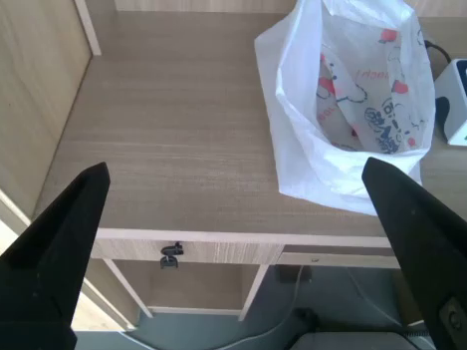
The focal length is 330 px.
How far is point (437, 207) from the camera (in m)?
0.09
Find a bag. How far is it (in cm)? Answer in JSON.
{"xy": [345, 63], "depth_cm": 50.5}
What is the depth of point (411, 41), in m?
0.44
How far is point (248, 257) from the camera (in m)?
0.48
